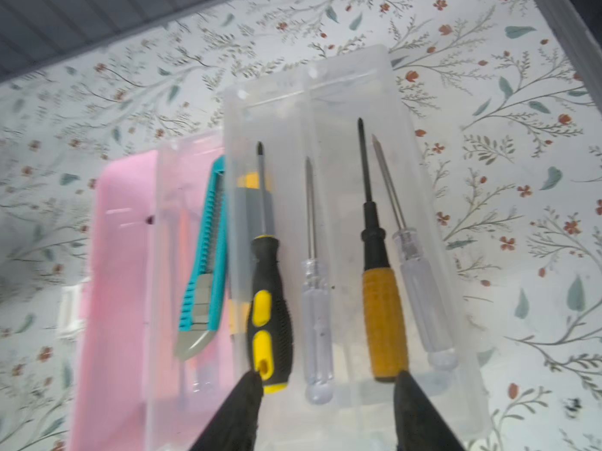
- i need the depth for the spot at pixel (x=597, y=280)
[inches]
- About 9.1 in from the camera.
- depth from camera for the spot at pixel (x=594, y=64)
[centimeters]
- It's roughly 31.2 cm from the lens.
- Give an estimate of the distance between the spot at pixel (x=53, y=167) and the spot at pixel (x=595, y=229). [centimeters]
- approx 66.2 cm
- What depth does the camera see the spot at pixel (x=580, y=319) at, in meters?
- 0.227 m.
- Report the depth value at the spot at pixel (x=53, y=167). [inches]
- Maybe 17.7 in.
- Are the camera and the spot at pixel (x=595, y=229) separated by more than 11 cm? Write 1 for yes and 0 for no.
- 1
